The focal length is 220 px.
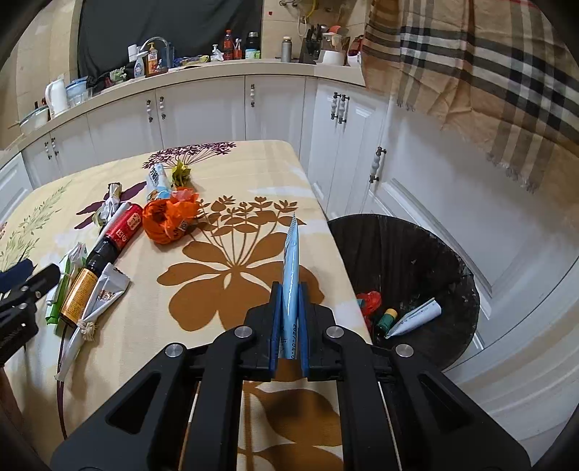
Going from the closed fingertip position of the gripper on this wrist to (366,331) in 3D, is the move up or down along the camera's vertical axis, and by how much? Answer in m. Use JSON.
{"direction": "down", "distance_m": 0.030}

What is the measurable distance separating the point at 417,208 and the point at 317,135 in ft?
2.382

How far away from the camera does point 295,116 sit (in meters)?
1.031

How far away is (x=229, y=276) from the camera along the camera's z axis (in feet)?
0.542

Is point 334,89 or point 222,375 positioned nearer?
point 222,375

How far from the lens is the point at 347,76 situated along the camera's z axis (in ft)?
2.040

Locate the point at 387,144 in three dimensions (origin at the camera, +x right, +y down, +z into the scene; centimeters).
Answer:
(27.6, -25.4, 55.7)

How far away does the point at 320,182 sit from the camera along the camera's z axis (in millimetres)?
1114

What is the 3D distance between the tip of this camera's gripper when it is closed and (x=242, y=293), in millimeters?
45

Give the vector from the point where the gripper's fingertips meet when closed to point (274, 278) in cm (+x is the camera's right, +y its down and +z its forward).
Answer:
(-1.3, -0.3, 3.7)

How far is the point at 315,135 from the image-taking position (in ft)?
3.504

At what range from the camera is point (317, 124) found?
3.326 feet

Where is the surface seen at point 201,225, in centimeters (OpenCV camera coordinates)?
(-8.8, -0.8, 20.7)

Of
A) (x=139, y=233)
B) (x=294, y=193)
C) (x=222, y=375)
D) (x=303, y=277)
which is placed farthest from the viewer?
(x=294, y=193)

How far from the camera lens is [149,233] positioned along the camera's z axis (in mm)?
172

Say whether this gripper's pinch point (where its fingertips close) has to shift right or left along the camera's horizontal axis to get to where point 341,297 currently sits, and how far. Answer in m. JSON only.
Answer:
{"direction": "right", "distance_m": 0.036}

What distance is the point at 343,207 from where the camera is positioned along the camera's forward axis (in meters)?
0.907

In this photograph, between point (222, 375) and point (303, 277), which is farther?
point (303, 277)

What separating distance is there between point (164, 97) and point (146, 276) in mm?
1033

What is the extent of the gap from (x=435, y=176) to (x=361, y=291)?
30.8cm

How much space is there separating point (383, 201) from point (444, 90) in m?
0.397

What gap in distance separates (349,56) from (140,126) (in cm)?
110.0

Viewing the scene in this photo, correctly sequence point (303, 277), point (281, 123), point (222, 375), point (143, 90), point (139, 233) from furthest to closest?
point (281, 123) → point (143, 90) → point (139, 233) → point (303, 277) → point (222, 375)

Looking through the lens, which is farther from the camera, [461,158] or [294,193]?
[461,158]

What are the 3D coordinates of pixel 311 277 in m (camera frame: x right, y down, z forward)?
(0.016, 0.034, 0.168)

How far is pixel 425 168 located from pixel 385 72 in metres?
0.263

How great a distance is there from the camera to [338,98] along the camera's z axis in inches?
28.97
